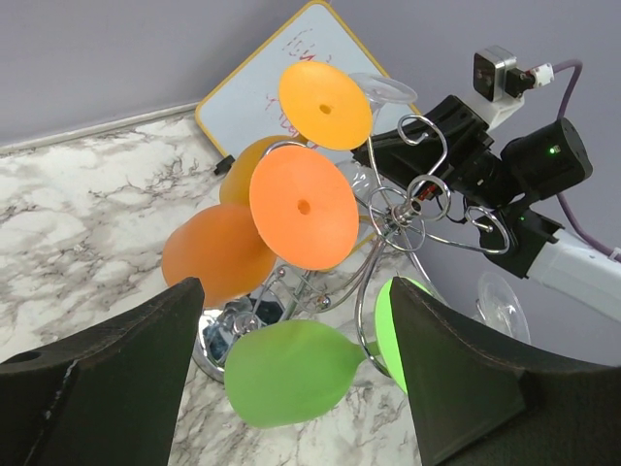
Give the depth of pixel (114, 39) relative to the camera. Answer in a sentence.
It's 45.2 centimeters away.
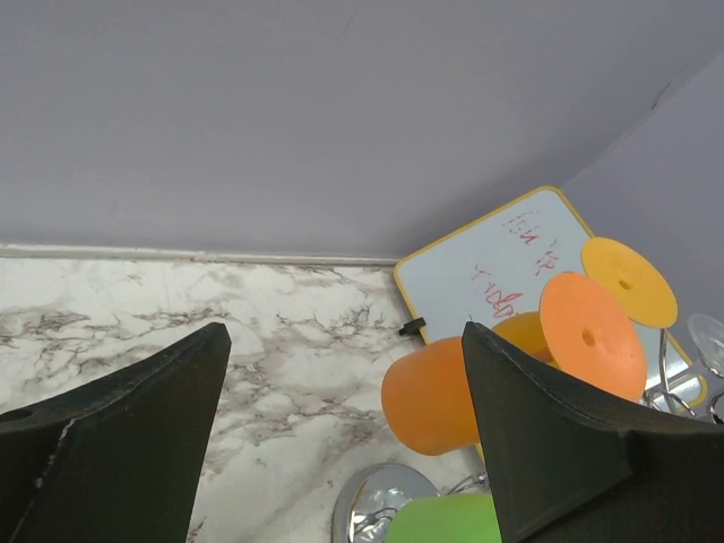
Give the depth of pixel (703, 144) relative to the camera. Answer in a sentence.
It's 61.5 centimeters away.
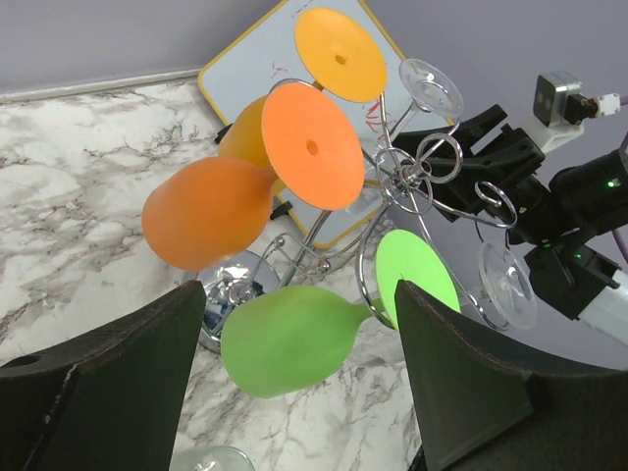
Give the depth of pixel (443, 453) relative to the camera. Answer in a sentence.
It's 9.6 centimeters away.
